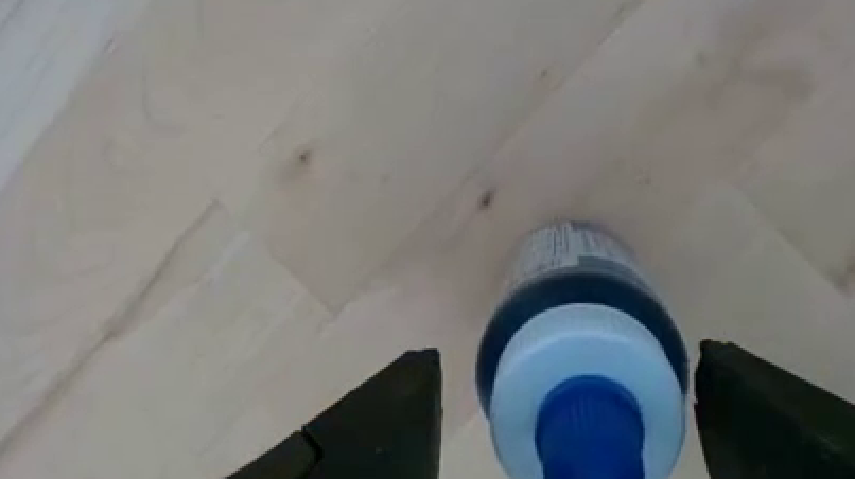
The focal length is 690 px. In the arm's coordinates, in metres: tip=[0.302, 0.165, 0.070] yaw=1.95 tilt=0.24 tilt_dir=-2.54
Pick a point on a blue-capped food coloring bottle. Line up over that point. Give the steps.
Blue-capped food coloring bottle: pixel (582, 395)
Where the gripper would land: (563, 361)
Offset right in the image ≈ 0.002 m
Offset up in the image ≈ 0.002 m
Image right, in the arm's axes = (cos(yaw), sin(yaw)) = (cos(1.95), sin(1.95)) = (-0.370, 0.929)
Image up, in the arm's axes = (-sin(yaw), cos(yaw)) = (-0.929, -0.370)
Move = offset right · image right + offset up · image up = 0.002 · (-0.370, 0.929) + 0.002 · (-0.929, -0.370) = (-0.003, 0.001) m
New position = tip + move = (0.302, 0.165) + (-0.003, 0.001) = (0.299, 0.166) m
Length of the move = √((-0.003)² + 0.001²) = 0.003 m
Lined up to begin with (within 0.02 m)? 0.003 < 0.02, so yes
